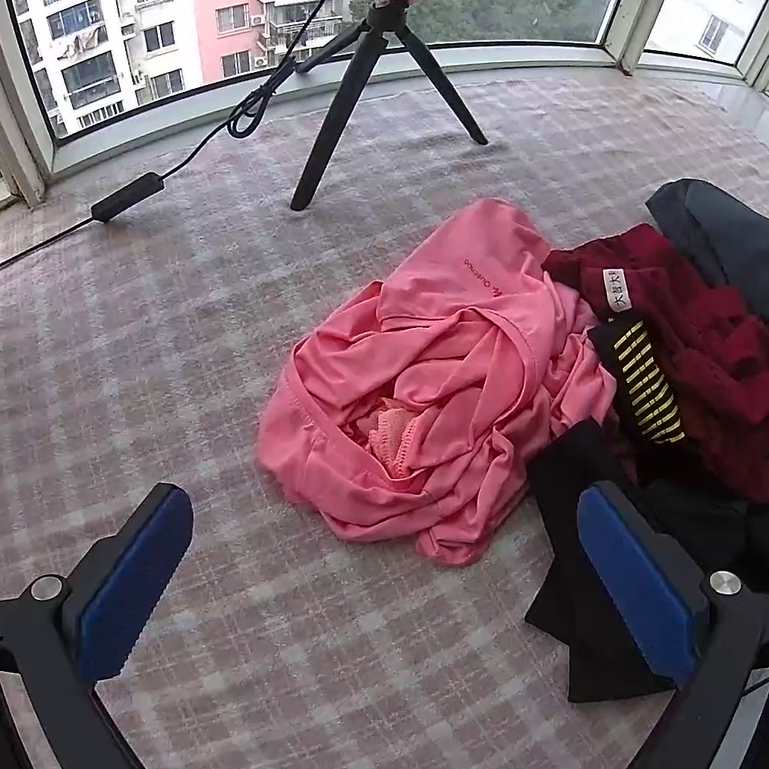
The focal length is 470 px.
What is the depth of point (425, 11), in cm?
48.4
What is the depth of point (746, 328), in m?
0.243
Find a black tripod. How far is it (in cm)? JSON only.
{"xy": [386, 20], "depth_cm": 30.9}
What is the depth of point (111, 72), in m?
0.359
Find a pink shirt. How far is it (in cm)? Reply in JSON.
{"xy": [402, 421], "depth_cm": 26.0}
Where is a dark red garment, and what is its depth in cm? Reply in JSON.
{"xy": [727, 370], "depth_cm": 22.8}
